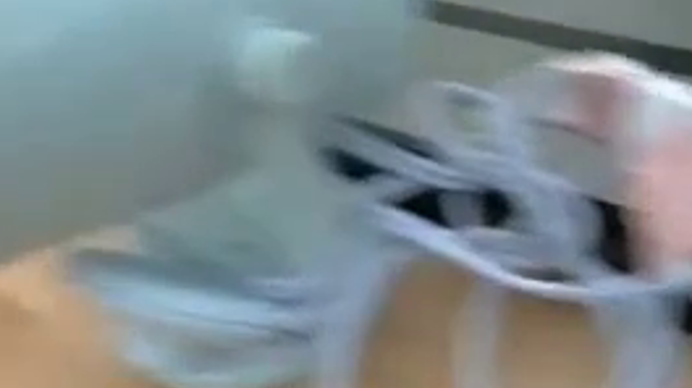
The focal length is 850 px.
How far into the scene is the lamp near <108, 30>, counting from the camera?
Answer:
Looks like 0.18 m.
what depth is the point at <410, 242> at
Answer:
The point at <410, 242> sits about 0.25 m away.
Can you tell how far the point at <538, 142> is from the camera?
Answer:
Its depth is about 0.27 m.
